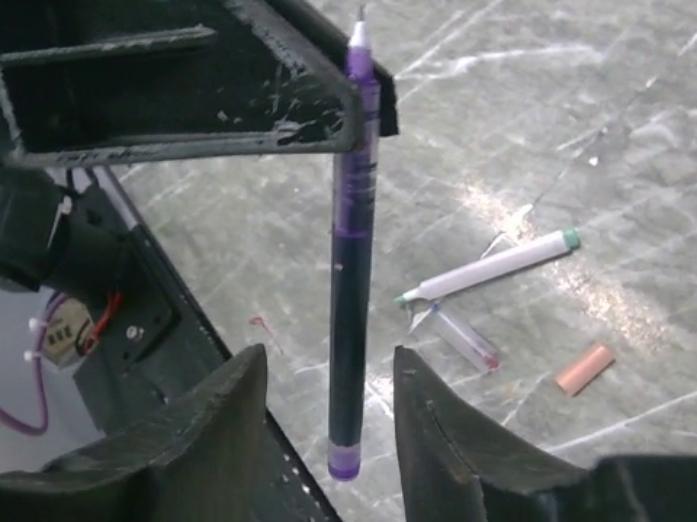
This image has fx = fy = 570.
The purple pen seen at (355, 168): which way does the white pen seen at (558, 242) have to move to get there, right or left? left
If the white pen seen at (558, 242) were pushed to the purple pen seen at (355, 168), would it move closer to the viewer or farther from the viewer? closer
